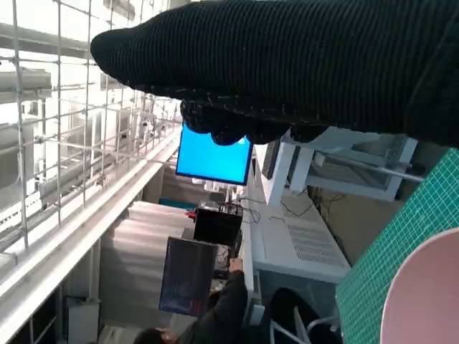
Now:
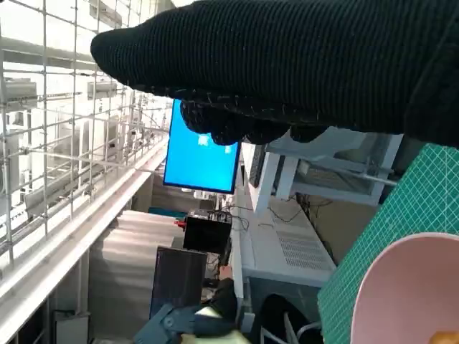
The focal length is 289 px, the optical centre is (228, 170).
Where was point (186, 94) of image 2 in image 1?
on the gripper
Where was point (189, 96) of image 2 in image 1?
on the gripper
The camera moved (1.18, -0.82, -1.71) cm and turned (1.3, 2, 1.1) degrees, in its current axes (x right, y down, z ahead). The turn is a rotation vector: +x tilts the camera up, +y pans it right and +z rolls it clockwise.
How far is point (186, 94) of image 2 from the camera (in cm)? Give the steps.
In image 1: it moves with the camera, so can't triangulate
Estimated depth ≈ 7.6 cm
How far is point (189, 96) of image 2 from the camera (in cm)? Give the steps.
In image 1: it moves with the camera, so can't triangulate
Estimated depth ≈ 7.6 cm
